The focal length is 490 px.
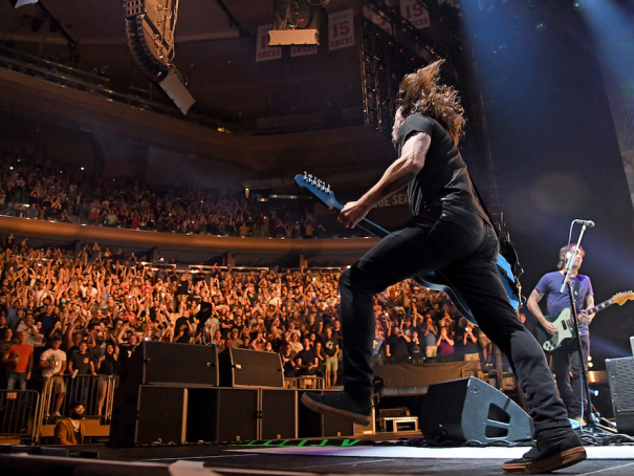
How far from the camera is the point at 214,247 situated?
16.8m

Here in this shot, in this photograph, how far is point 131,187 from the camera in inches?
684

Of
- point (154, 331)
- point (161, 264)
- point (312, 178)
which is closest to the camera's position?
point (312, 178)

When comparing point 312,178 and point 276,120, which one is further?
point 276,120

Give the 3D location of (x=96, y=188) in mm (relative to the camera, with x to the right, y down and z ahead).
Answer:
(-7336, -1661, 16345)

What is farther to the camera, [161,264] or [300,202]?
[300,202]

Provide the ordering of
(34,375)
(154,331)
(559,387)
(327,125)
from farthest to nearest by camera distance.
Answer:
(327,125) > (154,331) > (34,375) > (559,387)

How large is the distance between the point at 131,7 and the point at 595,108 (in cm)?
755

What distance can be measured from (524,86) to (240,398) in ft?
26.1

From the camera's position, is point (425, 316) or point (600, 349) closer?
point (600, 349)

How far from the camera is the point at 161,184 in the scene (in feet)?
62.0

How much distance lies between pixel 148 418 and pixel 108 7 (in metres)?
14.9

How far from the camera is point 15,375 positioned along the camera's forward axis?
7.00m

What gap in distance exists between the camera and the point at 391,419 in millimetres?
7419

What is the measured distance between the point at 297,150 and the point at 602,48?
1179 cm

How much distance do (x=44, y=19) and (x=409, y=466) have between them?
1834cm

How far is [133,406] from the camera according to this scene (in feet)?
13.8

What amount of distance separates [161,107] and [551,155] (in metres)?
13.1

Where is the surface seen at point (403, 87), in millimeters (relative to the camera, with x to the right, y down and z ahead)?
(387, -668, 2169)

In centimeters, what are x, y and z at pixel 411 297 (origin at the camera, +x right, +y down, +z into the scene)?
(230, 144, 1191)

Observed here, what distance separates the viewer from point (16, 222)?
13578mm

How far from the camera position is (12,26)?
15.8 m

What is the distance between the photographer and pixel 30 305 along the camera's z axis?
9.40m
